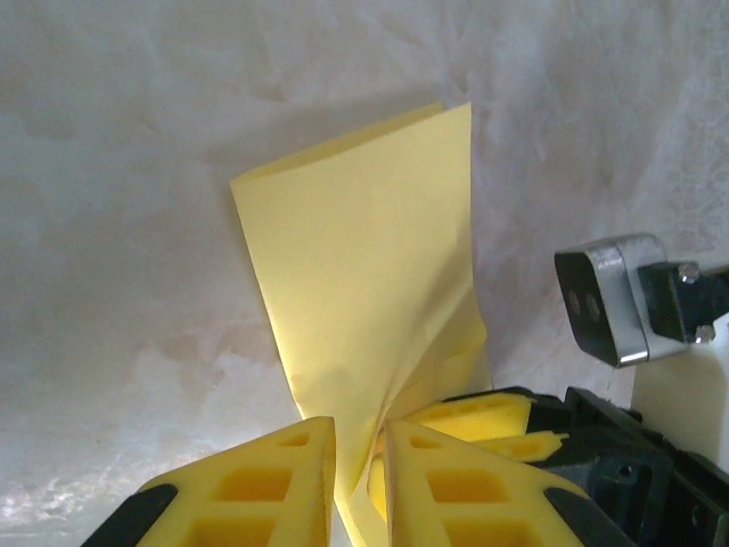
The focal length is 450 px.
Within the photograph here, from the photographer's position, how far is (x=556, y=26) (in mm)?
217

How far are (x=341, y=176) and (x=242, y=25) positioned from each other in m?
0.05

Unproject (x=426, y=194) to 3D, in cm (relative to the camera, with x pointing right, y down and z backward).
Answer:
(2.7, -3.2, -17.5)

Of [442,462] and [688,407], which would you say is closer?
[442,462]

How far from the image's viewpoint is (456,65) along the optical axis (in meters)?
0.17

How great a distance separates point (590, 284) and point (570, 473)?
0.197 ft

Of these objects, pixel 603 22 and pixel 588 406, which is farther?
pixel 603 22

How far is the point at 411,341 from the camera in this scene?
18.2 centimetres

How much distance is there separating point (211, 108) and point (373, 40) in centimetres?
6.3

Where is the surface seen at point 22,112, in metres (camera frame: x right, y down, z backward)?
(-0.071, -0.035, -0.094)

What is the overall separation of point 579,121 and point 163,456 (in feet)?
0.83

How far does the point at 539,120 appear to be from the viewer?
219 millimetres

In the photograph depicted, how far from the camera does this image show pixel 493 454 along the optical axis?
74 millimetres

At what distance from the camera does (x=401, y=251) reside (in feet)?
0.56

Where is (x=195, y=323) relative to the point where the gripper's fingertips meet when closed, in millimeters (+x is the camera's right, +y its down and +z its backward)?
(-46, -22, -31)

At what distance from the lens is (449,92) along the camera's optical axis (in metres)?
0.17

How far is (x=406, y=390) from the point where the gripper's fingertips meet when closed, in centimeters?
9.3

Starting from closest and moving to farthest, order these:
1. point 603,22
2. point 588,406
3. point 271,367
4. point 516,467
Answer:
point 516,467 → point 271,367 → point 588,406 → point 603,22

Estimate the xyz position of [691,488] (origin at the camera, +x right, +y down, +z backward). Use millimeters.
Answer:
(93, 58, -122)

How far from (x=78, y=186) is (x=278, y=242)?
0.05 metres

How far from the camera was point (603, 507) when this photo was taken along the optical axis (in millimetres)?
130

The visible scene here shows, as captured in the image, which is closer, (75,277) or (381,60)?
(75,277)

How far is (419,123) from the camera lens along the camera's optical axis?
167 millimetres

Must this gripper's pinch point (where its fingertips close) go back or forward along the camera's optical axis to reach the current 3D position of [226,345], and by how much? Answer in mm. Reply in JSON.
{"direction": "forward", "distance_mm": 37}

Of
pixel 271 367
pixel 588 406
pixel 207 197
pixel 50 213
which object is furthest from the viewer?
pixel 588 406

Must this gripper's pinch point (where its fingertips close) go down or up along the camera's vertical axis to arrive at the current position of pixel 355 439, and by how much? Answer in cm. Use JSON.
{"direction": "down", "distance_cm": 2.7}

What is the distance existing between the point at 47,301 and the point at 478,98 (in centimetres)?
17.0
